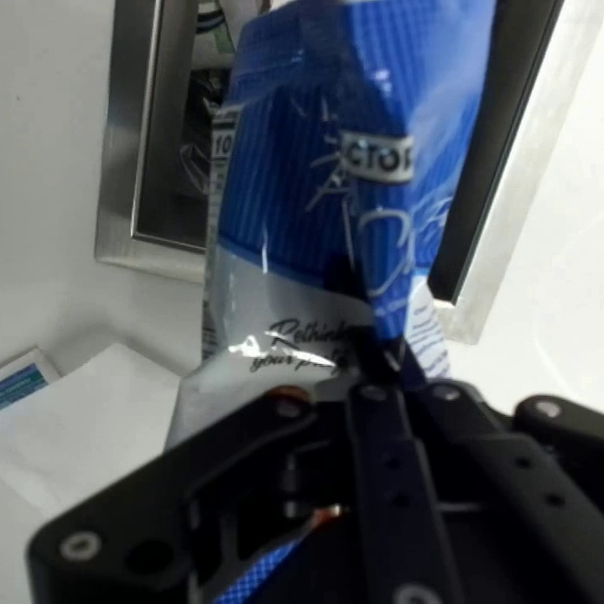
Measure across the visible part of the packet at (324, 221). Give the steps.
Actual span ≈ 5.8 cm
Opposite edges: (209, 207), (441, 237)
Span in pixels = sqrt((441 - 209)^2 + (237 - 207)^2) = 234 px
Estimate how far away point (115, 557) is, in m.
0.08
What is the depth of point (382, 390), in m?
0.13
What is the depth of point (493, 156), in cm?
25.9
